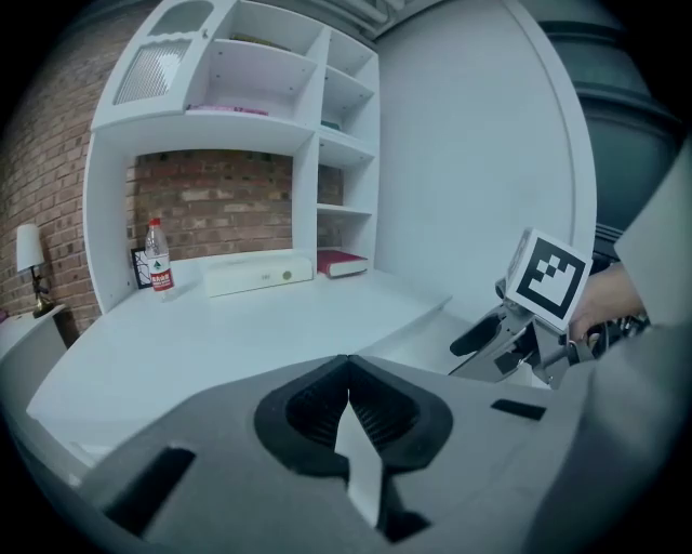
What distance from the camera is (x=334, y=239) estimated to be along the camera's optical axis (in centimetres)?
94.1

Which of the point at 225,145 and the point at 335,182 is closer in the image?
the point at 225,145

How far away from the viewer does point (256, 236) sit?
0.694 m

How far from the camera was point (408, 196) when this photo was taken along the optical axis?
0.863m

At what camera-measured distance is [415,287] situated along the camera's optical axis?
0.543 metres

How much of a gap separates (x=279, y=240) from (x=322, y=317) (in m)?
0.572

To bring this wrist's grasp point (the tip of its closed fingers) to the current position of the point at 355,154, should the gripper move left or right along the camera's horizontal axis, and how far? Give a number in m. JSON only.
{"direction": "right", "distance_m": 0.033}

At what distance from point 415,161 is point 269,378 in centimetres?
108.7

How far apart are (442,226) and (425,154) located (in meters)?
0.421

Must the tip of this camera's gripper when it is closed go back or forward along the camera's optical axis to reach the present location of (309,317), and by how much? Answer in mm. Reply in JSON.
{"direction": "forward", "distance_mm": 222}

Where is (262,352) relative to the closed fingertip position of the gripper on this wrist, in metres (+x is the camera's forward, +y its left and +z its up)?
(0.112, 0.135, -0.064)

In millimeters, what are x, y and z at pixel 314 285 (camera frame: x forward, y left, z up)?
(510, 98, -29)

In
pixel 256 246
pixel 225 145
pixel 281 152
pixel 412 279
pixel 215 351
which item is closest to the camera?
pixel 215 351

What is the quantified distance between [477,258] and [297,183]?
0.849 metres

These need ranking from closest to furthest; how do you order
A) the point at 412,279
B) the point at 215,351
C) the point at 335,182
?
the point at 215,351, the point at 335,182, the point at 412,279

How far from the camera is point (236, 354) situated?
0.683 ft

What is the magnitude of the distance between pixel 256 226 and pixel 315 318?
587mm

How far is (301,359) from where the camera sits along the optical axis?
0.711ft

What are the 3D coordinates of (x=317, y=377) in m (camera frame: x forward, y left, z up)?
(0.078, 0.015, -0.054)

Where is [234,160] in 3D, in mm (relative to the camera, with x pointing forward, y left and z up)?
(537, 479, 499)

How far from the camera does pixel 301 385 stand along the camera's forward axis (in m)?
0.068

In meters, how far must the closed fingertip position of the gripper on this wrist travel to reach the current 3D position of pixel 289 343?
0.181

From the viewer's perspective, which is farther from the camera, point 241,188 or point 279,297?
point 241,188

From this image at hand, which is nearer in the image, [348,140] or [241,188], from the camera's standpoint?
[348,140]

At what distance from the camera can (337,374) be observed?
90mm

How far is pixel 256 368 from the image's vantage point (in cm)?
19.0

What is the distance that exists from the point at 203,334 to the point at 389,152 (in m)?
1.250
